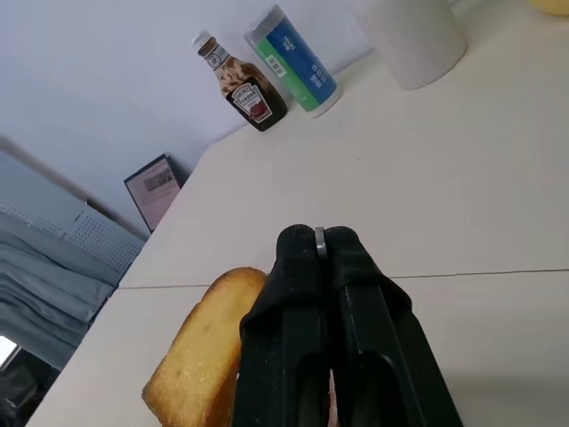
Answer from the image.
Input: What is the true 3D distance from the surface at (564, 364) to the surface at (334, 140)?
A) 56 inches B) 116 inches C) 13 inches D) 27 inches
Output: C)
Input: How far from the surface at (141, 212) is the surface at (340, 245)?
A) 25 inches B) 50 inches C) 100 inches
Output: B)
Input: Distance of the surface at (555, 297) relative to the surface at (68, 326)?
A) 40 inches B) 59 inches
Output: B)
Input: I want the one farther from the camera, the surface at (68, 326) or the surface at (358, 253).
A) the surface at (358, 253) B) the surface at (68, 326)
Output: B)
Input: Estimate the extra distance from the camera to the surface at (334, 140) compared with the surface at (340, 245).
A) 40 inches B) 23 inches C) 67 inches D) 14 inches
Output: D)
Input: Looking at this photo, is the surface at (555, 297) or the surface at (141, 212) farther from where the picture was taken?
A) the surface at (141, 212) B) the surface at (555, 297)
Output: A)
